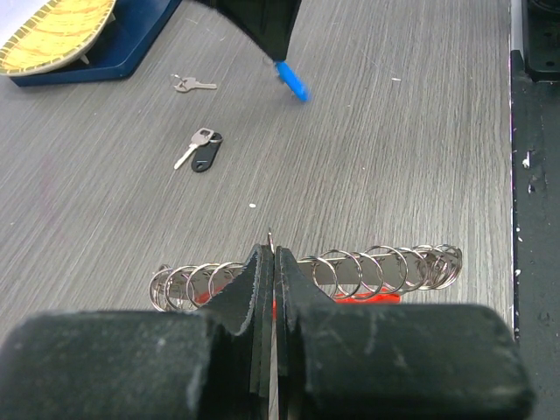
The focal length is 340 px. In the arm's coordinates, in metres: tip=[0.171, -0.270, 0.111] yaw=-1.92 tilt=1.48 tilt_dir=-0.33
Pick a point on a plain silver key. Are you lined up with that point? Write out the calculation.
Plain silver key: pixel (203, 136)
Spot straight below the gripper: (311, 319)
Gap right in the picture ≈ -0.094 m
Gap up in the picture ≈ 0.186 m
Picture right, in the arm's axes = (cos(yaw), sin(yaw)) = (cos(-1.92), sin(-1.92)) = (-0.342, -0.940)
Picture up, in the arm's axes = (-sin(yaw), cos(yaw)) = (0.940, -0.342)
Move = gap right × picture right + gap up × picture up = -0.094 × (-0.342, -0.940) + 0.186 × (0.940, -0.342) = (0.207, 0.025) m
Goal = tip + move = (0.171, -0.270) + (0.207, 0.025) = (0.378, -0.245) m
Distance to move = √(0.207² + 0.025²) = 0.209 m
Lined up (within 0.02 m)? 0.209 ≥ 0.02, so no
